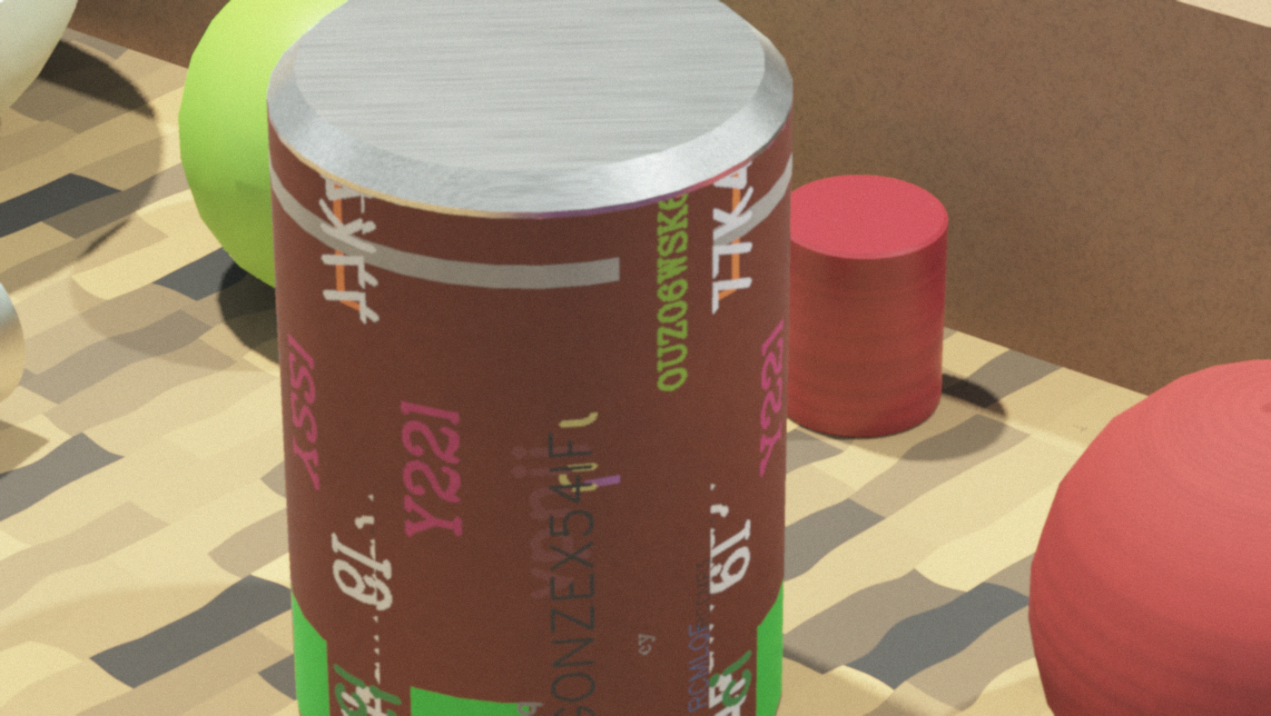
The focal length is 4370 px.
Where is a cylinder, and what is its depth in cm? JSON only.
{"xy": [865, 305], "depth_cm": 72.2}
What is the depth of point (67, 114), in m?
0.84
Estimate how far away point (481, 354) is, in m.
0.59
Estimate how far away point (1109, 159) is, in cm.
73.1
